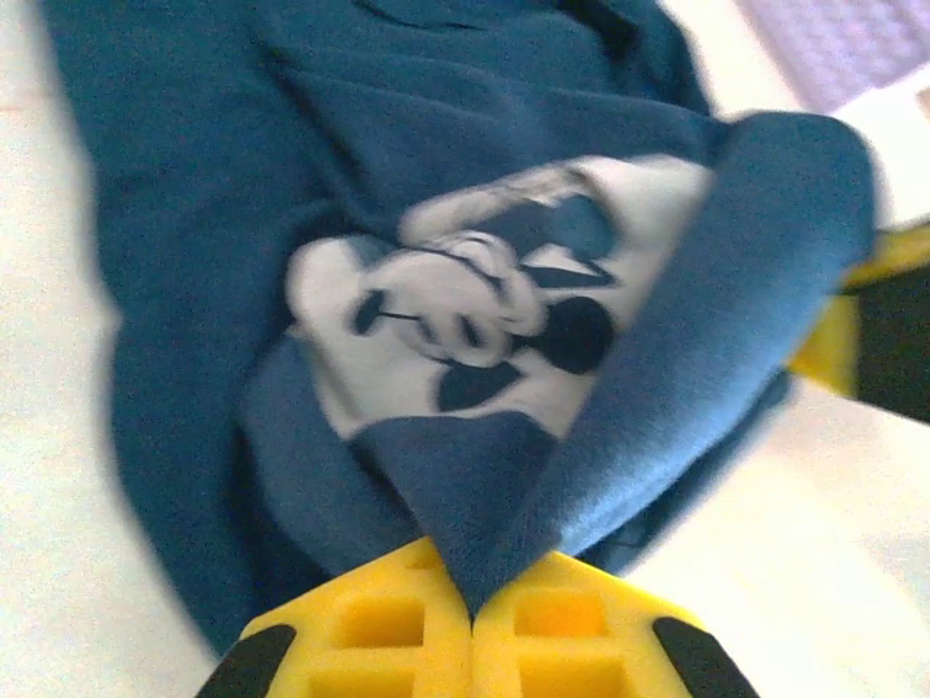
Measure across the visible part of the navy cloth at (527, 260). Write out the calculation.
True size ≈ 22.7 cm
Endpoints: (120, 327), (871, 205)
Size in the image = √((871 − 120)² + (327 − 205)²) = 761 px
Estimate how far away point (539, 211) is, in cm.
16.4
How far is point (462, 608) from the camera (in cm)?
6.7
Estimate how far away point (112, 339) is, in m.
0.194
